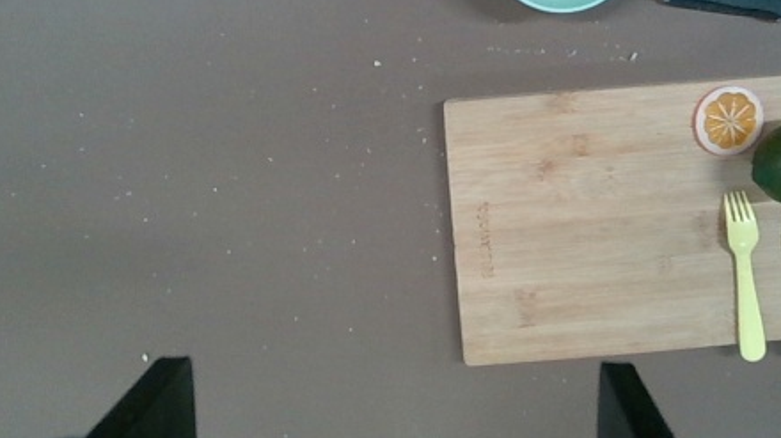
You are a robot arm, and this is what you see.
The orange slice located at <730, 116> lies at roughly 0.558 metres from the camera.
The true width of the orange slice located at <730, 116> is 0.055 metres.
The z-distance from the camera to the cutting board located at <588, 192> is 0.574 metres.
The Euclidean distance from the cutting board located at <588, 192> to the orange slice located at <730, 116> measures 0.131 metres.
